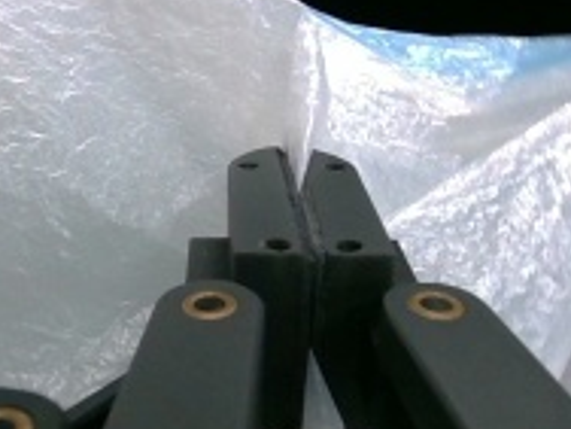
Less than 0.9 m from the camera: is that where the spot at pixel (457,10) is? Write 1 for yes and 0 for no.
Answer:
0
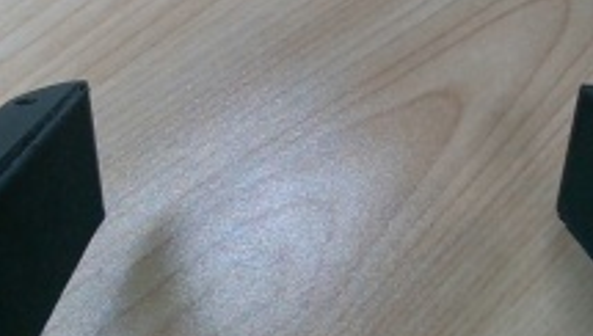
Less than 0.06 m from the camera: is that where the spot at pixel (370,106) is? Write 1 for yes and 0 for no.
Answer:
0
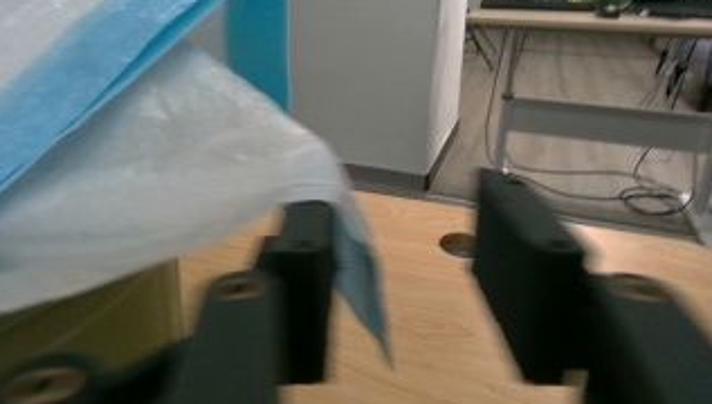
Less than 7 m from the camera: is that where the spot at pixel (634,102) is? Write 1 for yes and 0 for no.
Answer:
1
